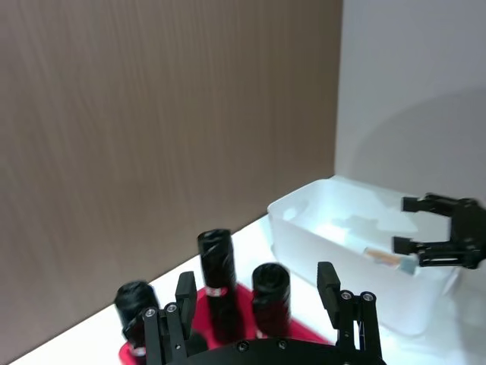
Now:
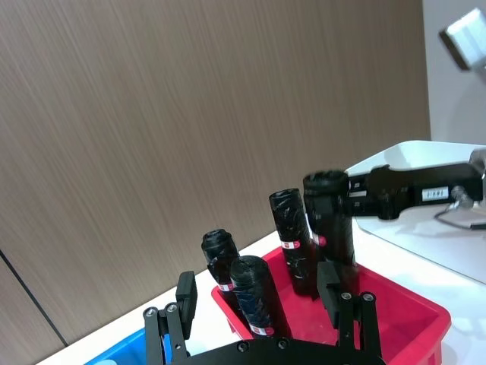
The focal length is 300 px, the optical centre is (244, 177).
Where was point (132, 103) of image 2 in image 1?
[28, 104]
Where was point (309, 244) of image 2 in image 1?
[235, 290]
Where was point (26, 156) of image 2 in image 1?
out of view
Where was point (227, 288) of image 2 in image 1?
[142, 352]
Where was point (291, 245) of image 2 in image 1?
[218, 292]
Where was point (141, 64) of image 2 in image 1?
[48, 55]
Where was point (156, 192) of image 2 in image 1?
[49, 219]
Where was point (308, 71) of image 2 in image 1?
[241, 97]
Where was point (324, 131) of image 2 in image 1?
[249, 158]
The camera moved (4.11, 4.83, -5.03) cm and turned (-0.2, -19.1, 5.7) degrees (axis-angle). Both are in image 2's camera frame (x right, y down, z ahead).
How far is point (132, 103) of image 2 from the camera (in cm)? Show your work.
In image 1: (28, 104)
Lens distortion: small
Without the rotation = (28, 104) rotated by (0.2, 19.1, -5.7) degrees = (149, 128)
Shift in y = 128 − 103 = 25 px
Pixels from centre = 128 − 177 = -49 px
Depth = (focal length × move down − pixels from centre × move ahead) / shift = (300 × 4.83 − (-49) × (-5.03)) / 25 = (1449 − 246.47) / 25 = 1202.53 / 25 = 48.1 cm
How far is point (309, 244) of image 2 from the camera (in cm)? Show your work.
In image 1: (235, 290)
Lens distortion: small
Without the rotation = (235, 290) rotated by (0.2, 19.1, -5.7) degrees = (350, 290)
Shift in y = 290 − 244 = 46 px
Pixels from centre = 290 − 177 = 113 px
Depth = (focal length × move down − pixels from centre × move ahead) / shift = (300 × 4.83 − 113 × (-5.03)) / 46 = (1449 − (-568.39)) / 46 = 2017.39 / 46 = 43.9 cm
